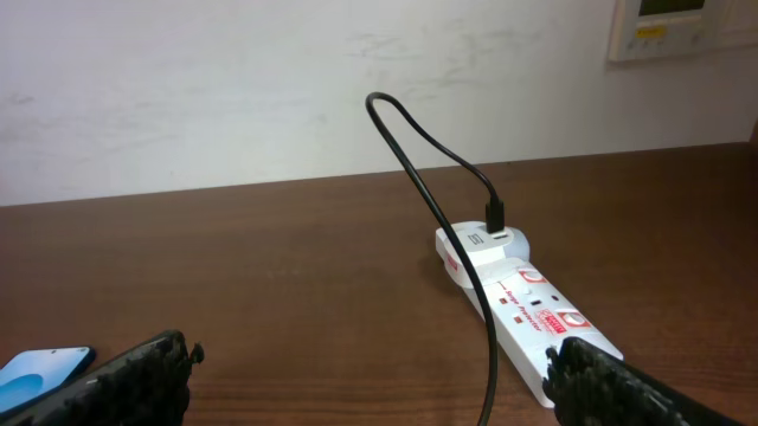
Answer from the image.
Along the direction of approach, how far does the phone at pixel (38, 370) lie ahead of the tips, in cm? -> 15.8
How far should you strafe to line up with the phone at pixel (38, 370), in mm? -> left 280
